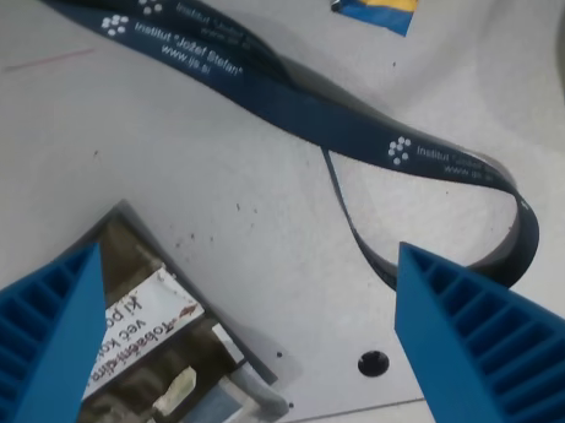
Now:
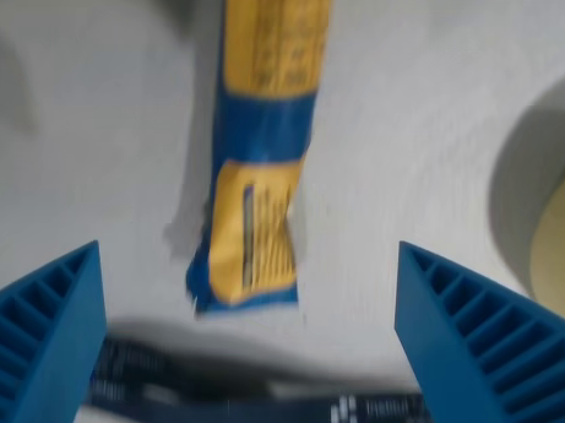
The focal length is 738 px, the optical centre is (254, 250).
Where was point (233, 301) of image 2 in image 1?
[369, 3]
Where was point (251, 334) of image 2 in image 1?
[349, 63]
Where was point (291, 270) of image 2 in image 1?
[415, 0]
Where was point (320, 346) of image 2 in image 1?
[397, 92]
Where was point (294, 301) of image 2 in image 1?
[403, 34]
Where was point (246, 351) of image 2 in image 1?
[340, 77]
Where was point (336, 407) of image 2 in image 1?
[395, 143]
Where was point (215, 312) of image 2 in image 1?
[349, 11]
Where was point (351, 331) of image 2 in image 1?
[424, 86]
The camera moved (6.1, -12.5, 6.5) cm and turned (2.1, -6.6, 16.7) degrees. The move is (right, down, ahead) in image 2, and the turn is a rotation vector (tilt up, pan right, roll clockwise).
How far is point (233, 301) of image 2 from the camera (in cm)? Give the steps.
In image 1: (369, 3)
Lens distortion: small
Without the rotation = (369, 3) rotated by (-2.1, 6.6, -16.7) degrees = (381, -7)
Parallax in y = -7 − 301 = -308 px
Pixels from centre = -7 − 250 = -257 px
Depth = (focal length × move down − pixels from centre × move ahead) ÷ parallax = (738 × (-12.5) − (-257) × 6.5) ÷ (-308) = (-9225 − (-1670.5)) ÷ (-308) = -7554.5 ÷ (-308) = 24.5 cm
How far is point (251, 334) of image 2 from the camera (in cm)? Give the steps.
In image 1: (349, 63)
Lens distortion: small
Without the rotation = (349, 63) rotated by (-2.1, 6.6, -16.7) degrees = (380, 56)
Parallax in y = 56 − 334 = -278 px
Pixels from centre = 56 − 250 = -194 px
Depth = (focal length × move down − pixels from centre × move ahead) ÷ parallax = (738 × (-12.5) − (-194) × 6.5) ÷ (-278) = (-9225 − (-1261)) ÷ (-278) = -7964 ÷ (-278) = 28.6 cm
